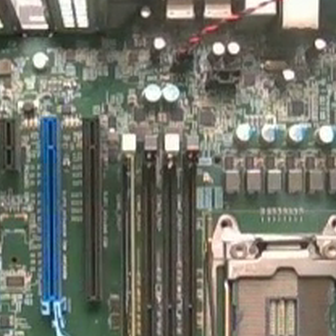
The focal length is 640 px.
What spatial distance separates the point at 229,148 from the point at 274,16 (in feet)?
0.213

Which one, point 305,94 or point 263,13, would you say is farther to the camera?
point 305,94

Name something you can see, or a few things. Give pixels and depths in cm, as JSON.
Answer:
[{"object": "motherboard", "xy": [10, 236], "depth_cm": 31.6}, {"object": "CPU socket", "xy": [286, 317], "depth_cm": 32.3}]

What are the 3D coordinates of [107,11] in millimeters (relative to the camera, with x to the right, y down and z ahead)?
(-28, -71, 301)

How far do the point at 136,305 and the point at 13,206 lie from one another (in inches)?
3.15

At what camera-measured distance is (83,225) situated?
319 millimetres

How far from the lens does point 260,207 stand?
0.329 metres

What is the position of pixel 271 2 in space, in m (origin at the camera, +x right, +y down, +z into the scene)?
(0.047, -0.075, 0.308)

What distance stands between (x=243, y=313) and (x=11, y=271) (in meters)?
0.119

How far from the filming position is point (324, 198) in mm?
332

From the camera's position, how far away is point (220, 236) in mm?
325

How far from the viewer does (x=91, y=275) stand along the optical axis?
0.312m

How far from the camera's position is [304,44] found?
33.7cm

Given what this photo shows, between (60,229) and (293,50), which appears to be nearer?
(60,229)

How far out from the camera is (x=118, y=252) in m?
0.319

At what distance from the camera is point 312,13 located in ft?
1.012

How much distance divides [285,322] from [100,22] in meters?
0.174
